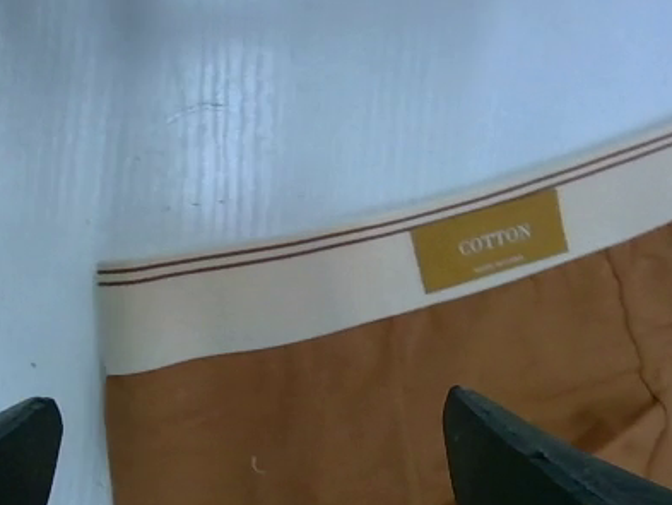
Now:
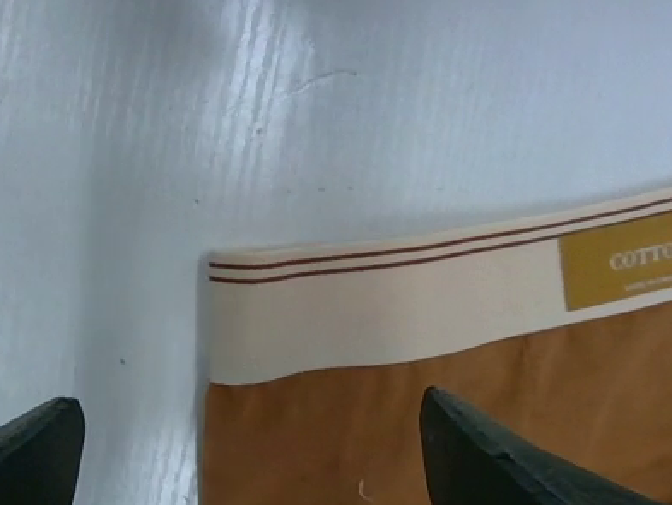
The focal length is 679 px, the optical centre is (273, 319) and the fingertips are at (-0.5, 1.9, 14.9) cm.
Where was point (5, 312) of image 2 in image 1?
out of view
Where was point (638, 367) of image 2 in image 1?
[498, 340]
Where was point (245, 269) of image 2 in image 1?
[127, 272]
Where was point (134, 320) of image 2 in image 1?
[38, 326]
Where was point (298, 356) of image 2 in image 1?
[180, 346]
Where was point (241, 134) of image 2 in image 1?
[122, 163]
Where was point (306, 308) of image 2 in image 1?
[185, 304]
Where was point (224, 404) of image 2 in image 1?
[118, 393]
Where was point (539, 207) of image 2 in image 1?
[389, 205]
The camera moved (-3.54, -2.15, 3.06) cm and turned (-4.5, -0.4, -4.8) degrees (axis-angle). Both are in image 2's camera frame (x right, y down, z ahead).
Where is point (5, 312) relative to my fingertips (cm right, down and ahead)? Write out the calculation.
Match in image 1: out of view, so can't triangulate
Estimated depth ≈ 18.5 cm
Right of the camera = (x - centre x) × depth / focal length = (5 - 273) × 18.5 / 679 = -7.3 cm
Down from the camera = (y - centre y) × depth / focal length = (312 - 319) × 18.5 / 679 = -0.2 cm
Offset = (right, down, depth) - fingertips = (-7.3, -0.2, 18.5) - (-0.5, 1.9, 14.9) = (-6.8, -2.1, 3.6) cm
If I closed now, would that point be between the fingertips? no
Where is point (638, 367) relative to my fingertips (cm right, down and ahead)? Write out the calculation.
Match in image 1: (498, 340)
Lens distortion: small
Without the rotation = (498, 340) rotated by (4.5, 0.4, 4.8) degrees = (503, 306)
Parallax in x = 503 - 638 = -135 px
Pixels from centre = 503 - 273 = 230 px
Depth = (focal length × move right - pixels from centre × move ahead) / parallax = (679 × (-3.54) - 230 × 3.06) / (-135) = (-2403.66 - 703.8) / (-135) = -3107.46 / (-135) = 23.0 cm
Right of the camera = (x - centre x) × depth / focal length = (638 - 273) × 23.0 / 679 = 12.4 cm
Down from the camera = (y - centre y) × depth / focal length = (367 - 319) × 23.0 / 679 = 1.6 cm
Offset = (right, down, depth) - fingertips = (12.4, 1.6, 23.0) - (-0.5, 1.9, 14.9) = (12.9, -0.3, 8.1) cm
If I closed now, would that point be between the fingertips? no
